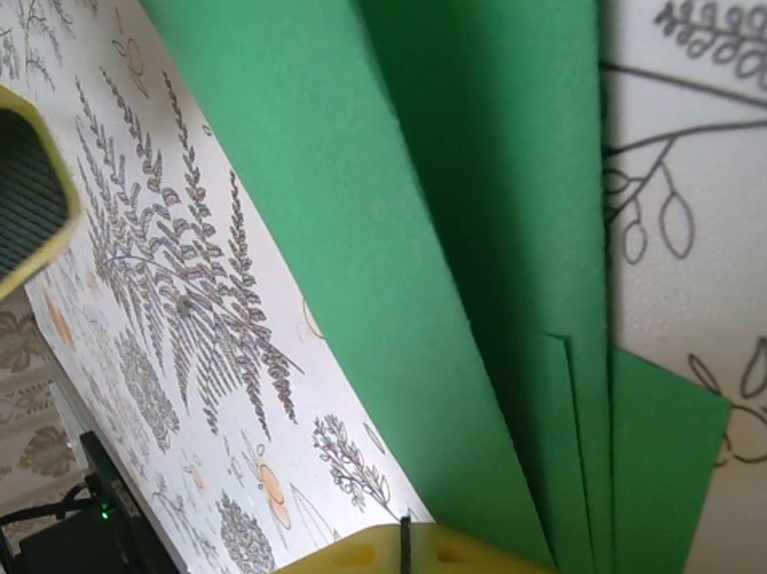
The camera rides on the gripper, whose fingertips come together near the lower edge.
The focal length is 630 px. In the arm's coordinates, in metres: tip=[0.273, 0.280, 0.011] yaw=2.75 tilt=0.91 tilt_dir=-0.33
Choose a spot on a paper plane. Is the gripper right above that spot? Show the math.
Paper plane: at (443, 172)
Spot straight below the gripper: (431, 538)
Offset right in the image ≈ 0.005 m
Offset up in the image ≈ 0.058 m
Image right, in the arm's axes = (cos(yaw), sin(yaw)) = (cos(2.75), sin(2.75)) = (-0.924, 0.382)
Image up, in the arm's axes = (-sin(yaw), cos(yaw)) = (-0.382, -0.924)
Move = offset right × image right + offset up × image up = 0.005 × (-0.924, 0.382) + 0.058 × (-0.382, -0.924) = (-0.027, -0.052) m
Goal = tip + move = (0.273, 0.280) + (-0.027, -0.052) = (0.246, 0.228) m
Length of the move = √((-0.027)² + (-0.052)²) = 0.059 m
Lined up (within 0.02 m)? 0.059 ≥ 0.02, so no
